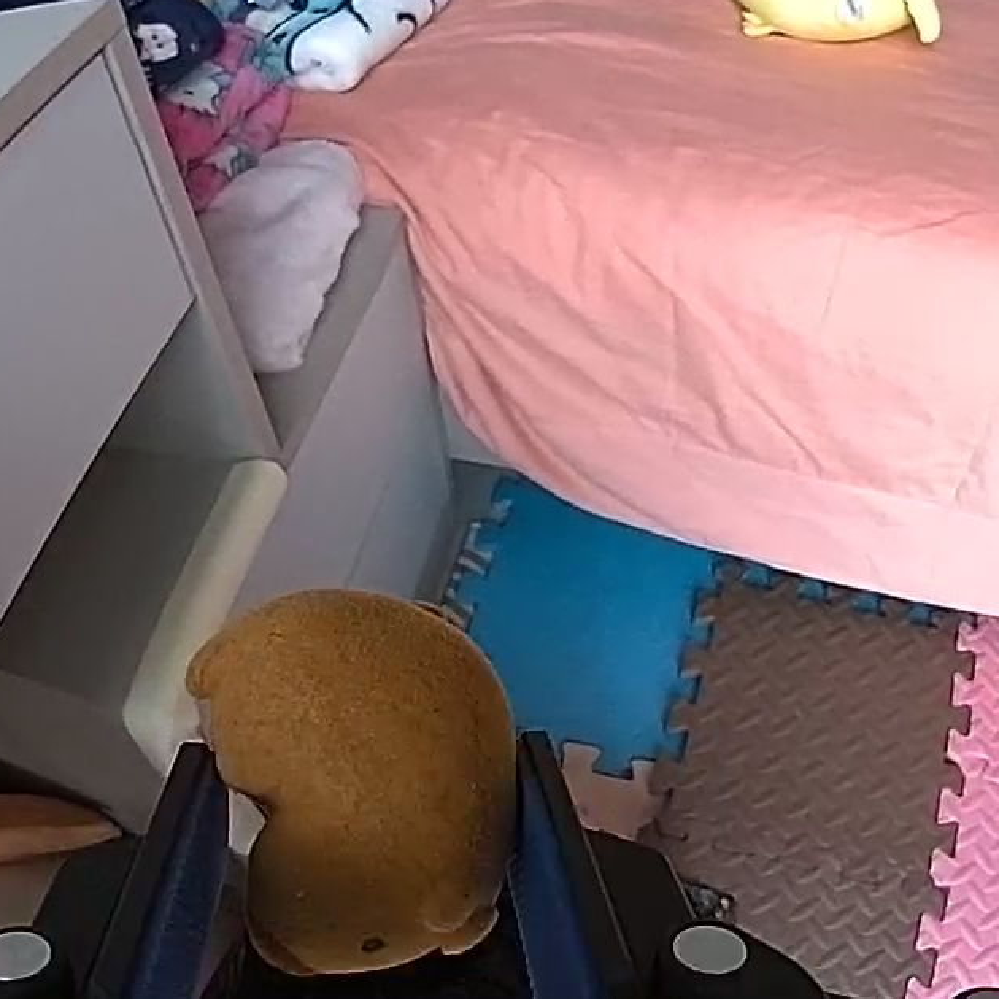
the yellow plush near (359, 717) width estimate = 29 millimetres
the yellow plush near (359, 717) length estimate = 44 millimetres
